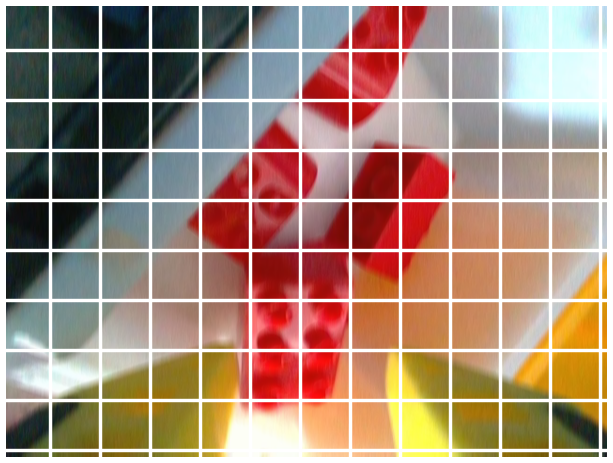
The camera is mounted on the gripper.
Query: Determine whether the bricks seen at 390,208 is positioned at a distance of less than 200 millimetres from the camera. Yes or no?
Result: Yes.
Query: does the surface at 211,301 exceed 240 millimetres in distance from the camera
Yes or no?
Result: No.
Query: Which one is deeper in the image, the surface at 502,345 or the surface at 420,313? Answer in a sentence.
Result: Looking at the surface at 420,313 and the surface at 502,345, the one further back is the surface at 420,313.
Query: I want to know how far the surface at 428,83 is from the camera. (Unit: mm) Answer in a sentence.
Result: The distance between the camera and the surface at 428,83 comes out to 153 millimetres.
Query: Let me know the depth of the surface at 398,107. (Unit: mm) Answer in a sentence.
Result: The z-distance from the camera to the surface at 398,107 is 152 millimetres.
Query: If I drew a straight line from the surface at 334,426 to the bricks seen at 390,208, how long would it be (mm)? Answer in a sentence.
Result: The actual distance between the surface at 334,426 and the bricks seen at 390,208 is close to 85 millimetres.
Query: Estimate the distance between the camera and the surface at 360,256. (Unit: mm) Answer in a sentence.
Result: The surface at 360,256 has a depth from the camera of 131 millimetres.
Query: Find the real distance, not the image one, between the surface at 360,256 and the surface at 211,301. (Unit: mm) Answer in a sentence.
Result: Taking depth into account, the surface at 360,256 and the surface at 211,301 are 62 millimetres apart.
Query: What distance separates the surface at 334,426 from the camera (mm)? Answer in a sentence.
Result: The distance between the lens and the surface at 334,426 is 139 millimetres.
